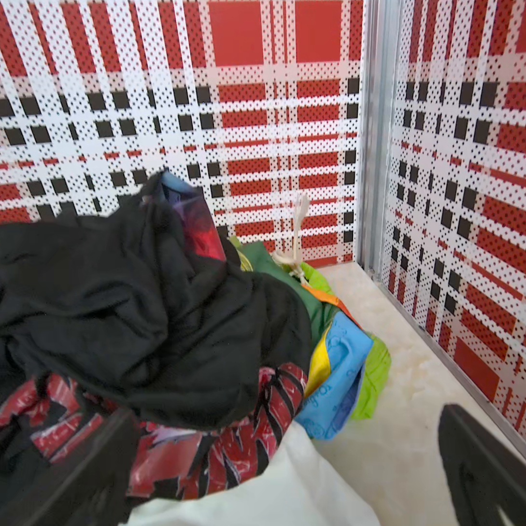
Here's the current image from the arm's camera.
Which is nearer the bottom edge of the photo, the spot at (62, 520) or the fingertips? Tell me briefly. The spot at (62, 520) is nearer the bottom of the photo than the fingertips.
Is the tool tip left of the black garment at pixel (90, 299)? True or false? False.
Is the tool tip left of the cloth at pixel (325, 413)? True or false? True.
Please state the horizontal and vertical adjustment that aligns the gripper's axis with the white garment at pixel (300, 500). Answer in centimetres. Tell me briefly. Shift 0.8 centimetres right and 15.7 centimetres down.
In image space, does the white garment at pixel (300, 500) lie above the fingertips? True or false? False.
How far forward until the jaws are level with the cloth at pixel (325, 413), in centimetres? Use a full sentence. Along the tool axis, the cloth at pixel (325, 413) sits beyond the tool tip by 9.8 centimetres.
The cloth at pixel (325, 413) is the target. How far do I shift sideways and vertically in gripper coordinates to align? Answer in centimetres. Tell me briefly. Move the gripper 2.8 centimetres right and 12.4 centimetres down.
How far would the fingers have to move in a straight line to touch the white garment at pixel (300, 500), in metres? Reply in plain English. Straight-line range from the fingertips to the white garment at pixel (300, 500): 0.168 metres.
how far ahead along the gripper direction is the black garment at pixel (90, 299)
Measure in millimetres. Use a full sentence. To be level with the black garment at pixel (90, 299), the gripper must still advance 74 millimetres.
